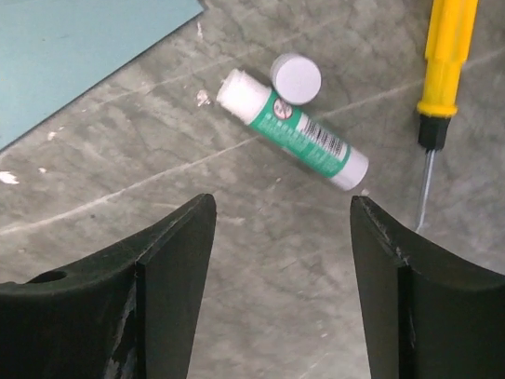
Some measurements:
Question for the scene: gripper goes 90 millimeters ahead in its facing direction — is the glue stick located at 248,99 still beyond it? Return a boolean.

False

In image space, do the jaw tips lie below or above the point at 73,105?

Below

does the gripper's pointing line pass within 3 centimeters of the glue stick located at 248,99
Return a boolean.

True

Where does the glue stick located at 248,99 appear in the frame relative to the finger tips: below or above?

Above

